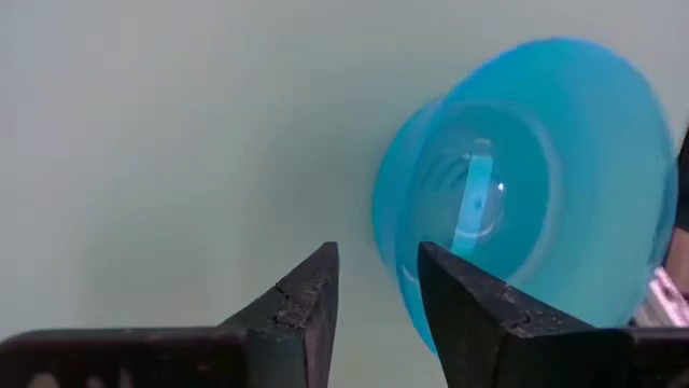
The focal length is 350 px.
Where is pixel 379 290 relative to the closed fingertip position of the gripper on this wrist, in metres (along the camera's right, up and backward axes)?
(0.006, -0.026, -0.061)

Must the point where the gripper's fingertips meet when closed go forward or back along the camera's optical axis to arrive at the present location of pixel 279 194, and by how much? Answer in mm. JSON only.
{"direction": "forward", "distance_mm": 37}

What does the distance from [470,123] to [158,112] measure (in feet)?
0.401

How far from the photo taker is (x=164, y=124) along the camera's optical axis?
128 mm

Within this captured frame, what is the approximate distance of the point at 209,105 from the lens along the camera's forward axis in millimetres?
131

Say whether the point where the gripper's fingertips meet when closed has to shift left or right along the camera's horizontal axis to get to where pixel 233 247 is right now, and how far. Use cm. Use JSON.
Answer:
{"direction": "left", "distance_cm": 5.7}

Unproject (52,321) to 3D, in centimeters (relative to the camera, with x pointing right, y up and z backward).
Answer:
(-10.9, -4.6, -12.7)

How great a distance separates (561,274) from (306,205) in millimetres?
115

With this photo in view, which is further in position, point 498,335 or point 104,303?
point 104,303

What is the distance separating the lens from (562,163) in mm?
149

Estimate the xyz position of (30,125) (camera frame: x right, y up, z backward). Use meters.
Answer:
(-0.106, 0.024, -0.115)

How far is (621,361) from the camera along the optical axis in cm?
3.7

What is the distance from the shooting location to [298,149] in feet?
0.477

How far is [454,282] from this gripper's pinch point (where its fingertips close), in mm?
34

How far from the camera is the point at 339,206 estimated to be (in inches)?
6.13

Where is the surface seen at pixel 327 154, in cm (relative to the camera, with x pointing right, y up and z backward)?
(-0.8, 1.8, -15.0)

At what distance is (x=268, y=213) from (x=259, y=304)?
3.24 inches

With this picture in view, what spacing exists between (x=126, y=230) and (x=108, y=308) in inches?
1.26

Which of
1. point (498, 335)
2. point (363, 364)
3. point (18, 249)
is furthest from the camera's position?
point (363, 364)

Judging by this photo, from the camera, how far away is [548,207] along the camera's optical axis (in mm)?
155

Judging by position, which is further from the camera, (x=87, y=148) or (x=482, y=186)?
(x=482, y=186)

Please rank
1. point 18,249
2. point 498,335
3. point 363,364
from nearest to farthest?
point 498,335 < point 18,249 < point 363,364

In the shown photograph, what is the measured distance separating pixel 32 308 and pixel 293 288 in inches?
4.56

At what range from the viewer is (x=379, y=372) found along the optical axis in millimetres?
179

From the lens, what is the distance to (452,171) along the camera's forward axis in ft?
0.493

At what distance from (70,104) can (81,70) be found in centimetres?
1.2
